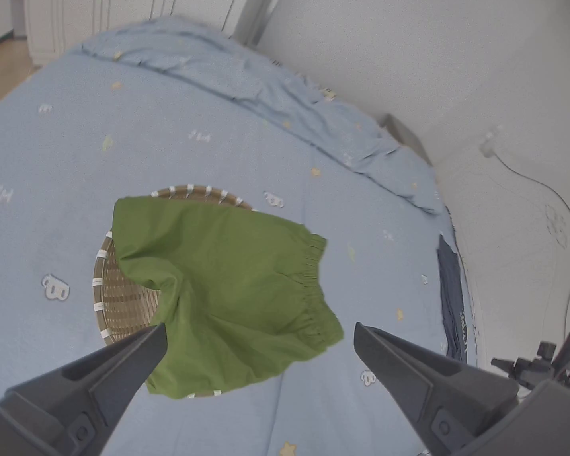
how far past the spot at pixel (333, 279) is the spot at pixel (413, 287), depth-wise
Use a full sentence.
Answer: The distance from the camera to the spot at pixel (413, 287) minus the distance to the spot at pixel (333, 279) comes out to 15.1 centimetres.
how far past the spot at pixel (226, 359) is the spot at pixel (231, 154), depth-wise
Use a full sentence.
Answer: The distance from the camera to the spot at pixel (231, 154) minus the distance to the spot at pixel (226, 359) comes out to 26.0 centimetres.
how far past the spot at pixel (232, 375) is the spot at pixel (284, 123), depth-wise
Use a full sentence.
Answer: The distance from the camera to the spot at pixel (284, 123) minus the distance to the spot at pixel (232, 375) comes out to 41.4 centimetres.
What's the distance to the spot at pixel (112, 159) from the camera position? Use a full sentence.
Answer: The distance between the lens and the spot at pixel (112, 159) is 30.4 centimetres.
